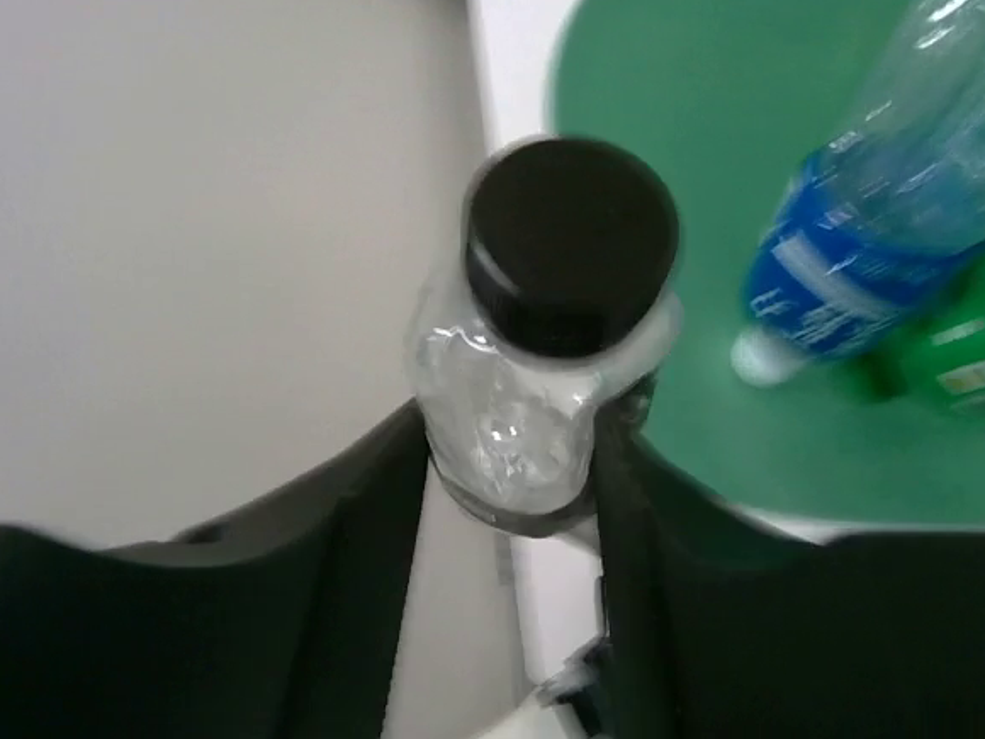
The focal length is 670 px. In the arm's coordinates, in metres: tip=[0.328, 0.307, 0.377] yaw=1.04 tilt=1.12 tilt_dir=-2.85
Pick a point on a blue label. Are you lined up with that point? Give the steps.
Blue label: at (827, 287)
Spot straight below the gripper: (893, 336)
Offset right in the picture ~ -0.011 m
Offset up in the picture ~ 0.018 m
Picture right, in the arm's axes = (cos(yaw), sin(yaw)) = (cos(1.04), sin(1.04)) = (0.506, 0.862)
Picture up, in the arm's axes = (-sin(yaw), cos(yaw)) = (-0.862, 0.506)
Move = offset right * picture right + offset up * picture up = -0.011 * (0.506, 0.862) + 0.018 * (-0.862, 0.506) = (-0.021, 0.000) m
New position = tip + move = (0.328, 0.307) + (-0.021, 0.000) = (0.307, 0.307) m
Distance to move = sqrt((-0.021)**2 + 0.000**2) = 0.021 m
Lined up (within 0.02 m)? 0.021 >= 0.02, so no
